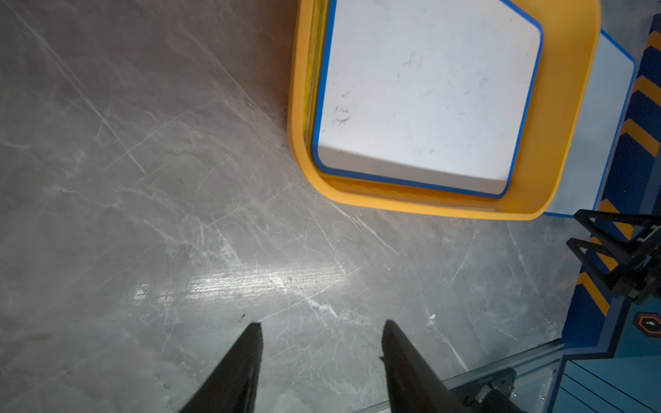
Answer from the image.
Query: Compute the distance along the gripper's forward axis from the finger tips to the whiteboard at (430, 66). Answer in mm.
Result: about 207 mm
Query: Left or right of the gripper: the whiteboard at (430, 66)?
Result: right
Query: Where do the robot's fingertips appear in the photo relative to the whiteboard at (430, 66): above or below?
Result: below
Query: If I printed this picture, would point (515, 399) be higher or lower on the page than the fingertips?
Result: lower
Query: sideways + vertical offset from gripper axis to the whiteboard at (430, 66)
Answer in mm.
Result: right 109 mm / up 97 mm
